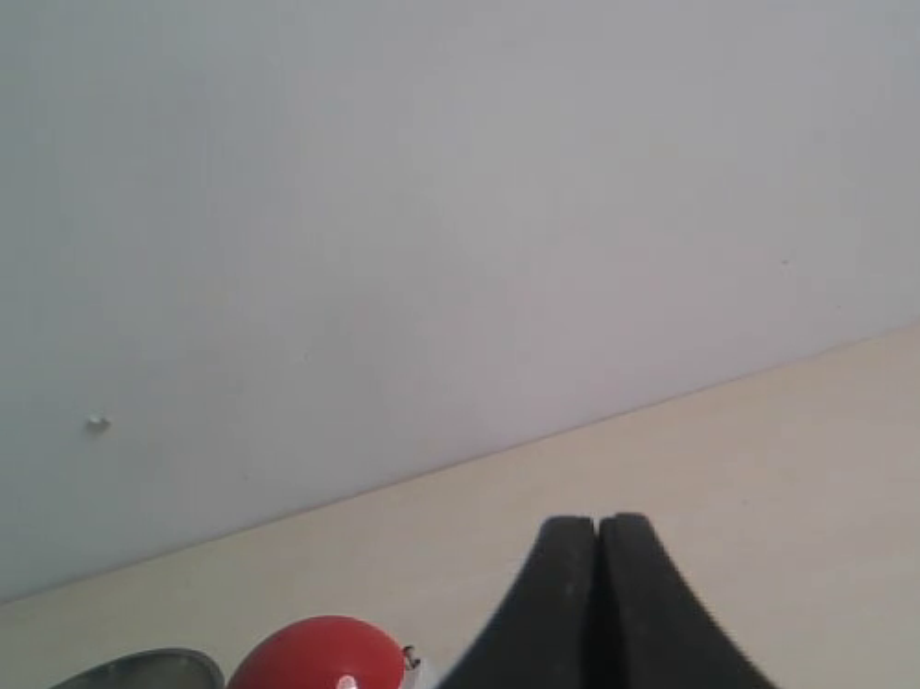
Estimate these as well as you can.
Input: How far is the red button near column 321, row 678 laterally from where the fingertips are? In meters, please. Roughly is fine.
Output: It's 0.12 m left.
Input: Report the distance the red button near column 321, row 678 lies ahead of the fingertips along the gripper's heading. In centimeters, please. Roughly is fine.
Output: 23 cm or so.
